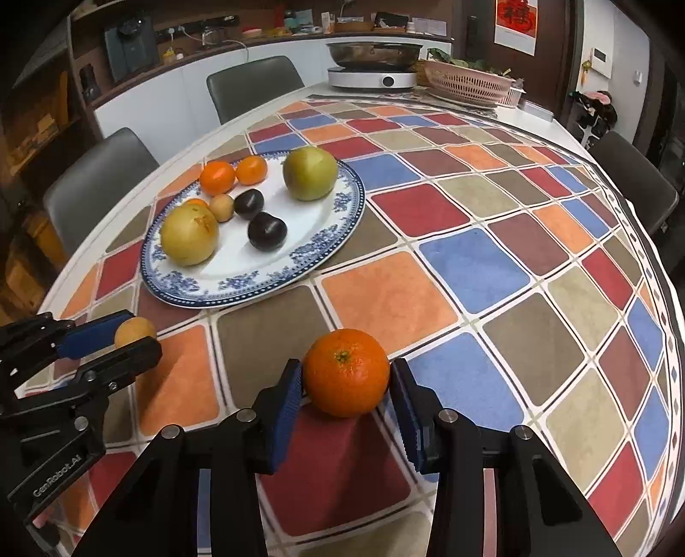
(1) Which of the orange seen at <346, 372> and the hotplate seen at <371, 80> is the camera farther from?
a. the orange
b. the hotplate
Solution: b
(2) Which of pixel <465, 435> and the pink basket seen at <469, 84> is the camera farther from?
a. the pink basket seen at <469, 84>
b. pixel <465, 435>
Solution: a
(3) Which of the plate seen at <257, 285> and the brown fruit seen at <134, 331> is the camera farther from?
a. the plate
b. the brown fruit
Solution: a
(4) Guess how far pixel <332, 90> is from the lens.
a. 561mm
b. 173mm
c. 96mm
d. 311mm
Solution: a
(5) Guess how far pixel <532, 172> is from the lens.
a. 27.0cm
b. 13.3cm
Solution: a
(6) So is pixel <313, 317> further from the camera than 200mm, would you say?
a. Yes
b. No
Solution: b
